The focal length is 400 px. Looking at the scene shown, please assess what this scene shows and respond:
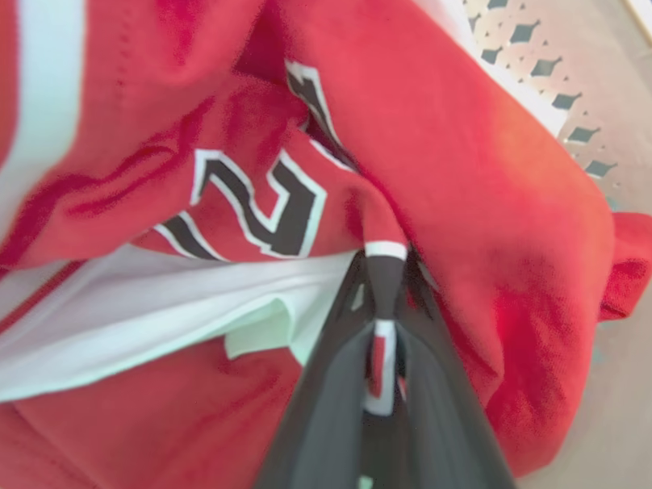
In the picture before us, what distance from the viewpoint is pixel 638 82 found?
98mm

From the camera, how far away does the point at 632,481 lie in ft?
0.313

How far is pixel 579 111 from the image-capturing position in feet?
0.380

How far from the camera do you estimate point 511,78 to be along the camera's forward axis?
12.6cm

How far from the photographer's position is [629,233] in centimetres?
10.9

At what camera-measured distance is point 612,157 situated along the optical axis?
0.378 ft

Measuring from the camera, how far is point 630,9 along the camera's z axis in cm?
8.9

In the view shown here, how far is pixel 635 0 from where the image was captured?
0.087 m

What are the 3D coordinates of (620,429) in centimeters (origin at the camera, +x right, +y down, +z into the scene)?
(8.6, 5.5, 10.5)

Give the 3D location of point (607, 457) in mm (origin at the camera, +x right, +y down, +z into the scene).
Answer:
(81, 62, 104)

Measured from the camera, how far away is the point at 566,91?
115mm
